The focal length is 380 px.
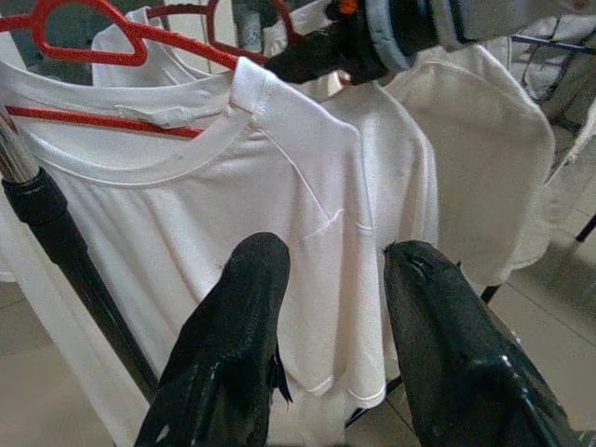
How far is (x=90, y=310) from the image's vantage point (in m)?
0.327

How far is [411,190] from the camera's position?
1.157ft

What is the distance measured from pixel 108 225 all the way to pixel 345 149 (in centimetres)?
19.3

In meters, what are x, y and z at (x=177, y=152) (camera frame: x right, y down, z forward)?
(-0.085, -0.048, 0.259)

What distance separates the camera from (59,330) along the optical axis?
0.409 m

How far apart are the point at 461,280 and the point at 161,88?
226 millimetres

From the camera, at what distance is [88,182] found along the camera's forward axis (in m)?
0.275

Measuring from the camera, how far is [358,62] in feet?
0.880

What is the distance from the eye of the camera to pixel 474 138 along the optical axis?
40.9 centimetres

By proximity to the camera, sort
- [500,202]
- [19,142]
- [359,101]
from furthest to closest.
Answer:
1. [500,202]
2. [359,101]
3. [19,142]

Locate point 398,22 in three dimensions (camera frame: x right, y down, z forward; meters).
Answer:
(0.061, -0.126, 0.240)

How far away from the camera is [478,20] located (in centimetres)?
22.5

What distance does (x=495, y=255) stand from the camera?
46.9 centimetres

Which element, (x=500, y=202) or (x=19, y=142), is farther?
(x=500, y=202)

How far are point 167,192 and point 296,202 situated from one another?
0.315ft

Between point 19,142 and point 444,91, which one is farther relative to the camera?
point 444,91

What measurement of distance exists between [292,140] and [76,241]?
0.580 feet

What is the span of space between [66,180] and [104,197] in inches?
1.07

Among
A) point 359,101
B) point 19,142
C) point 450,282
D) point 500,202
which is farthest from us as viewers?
point 500,202

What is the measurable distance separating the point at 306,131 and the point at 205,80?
6.8 centimetres

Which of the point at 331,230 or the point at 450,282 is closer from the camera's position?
the point at 450,282

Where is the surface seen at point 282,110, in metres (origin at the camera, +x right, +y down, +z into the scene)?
(-0.012, -0.066, 0.227)

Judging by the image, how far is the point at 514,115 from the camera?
1.263 ft
